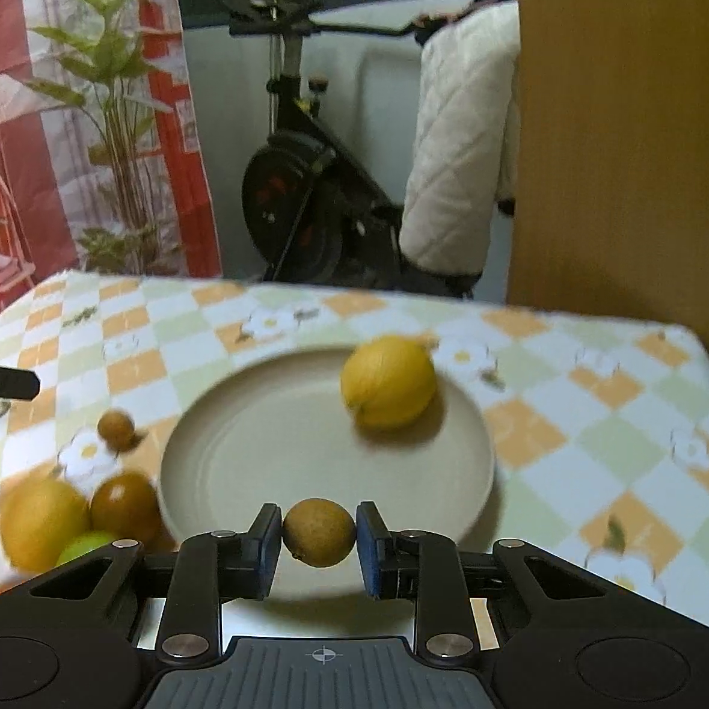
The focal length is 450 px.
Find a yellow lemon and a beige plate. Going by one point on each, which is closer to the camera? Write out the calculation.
Yellow lemon: at (387, 380), depth ~ 26.0 cm
Beige plate: at (273, 435), depth ~ 29.7 cm
Depths: 26.0 < 29.7
Closer to the camera: yellow lemon
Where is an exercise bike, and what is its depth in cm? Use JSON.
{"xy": [320, 220], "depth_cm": 118.5}
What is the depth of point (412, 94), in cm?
105.6
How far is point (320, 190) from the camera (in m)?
1.113
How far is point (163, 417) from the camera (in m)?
0.330
